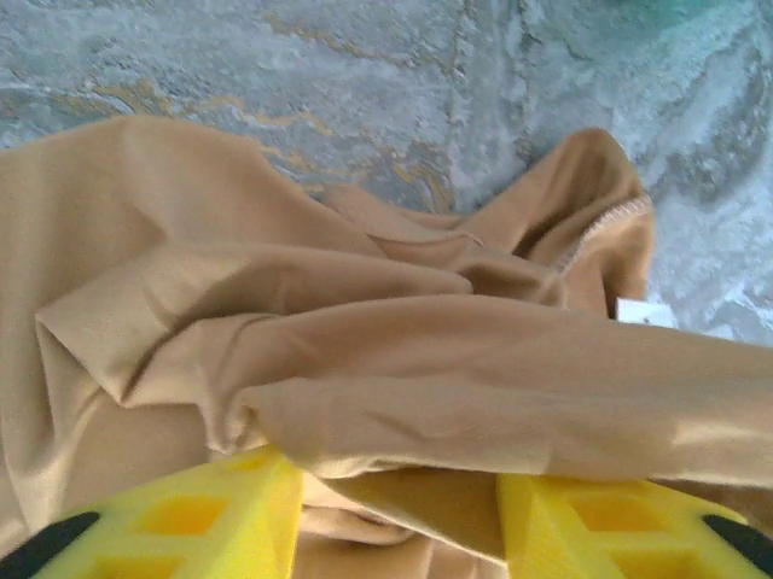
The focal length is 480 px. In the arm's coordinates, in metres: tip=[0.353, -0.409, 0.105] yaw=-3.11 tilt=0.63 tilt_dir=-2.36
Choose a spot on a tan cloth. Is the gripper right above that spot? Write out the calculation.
Tan cloth: at (199, 313)
Spot straight below the gripper: (399, 468)
Offset right in the image ≈ -0.032 m
Offset up in the image ≈ 0.029 m
Image right, in the arm's axes = (cos(yaw), sin(yaw)) = (cos(-3.11), sin(-3.11)) = (-1.000, -0.032)
Image up, in the arm's axes = (-sin(yaw), cos(yaw)) = (0.032, -1.000)
Move = offset right * image right + offset up * image up = -0.032 * (-1.000, -0.032) + 0.029 * (0.032, -1.000) = (0.033, -0.028) m
Target = tip + move = (0.353, -0.409) + (0.033, -0.028) = (0.386, -0.437) m
Distance to move = sqrt(0.033^2 + (-0.028)^2) = 0.043 m
Lined up (within 0.02 m)? 0.043 >= 0.02, so no
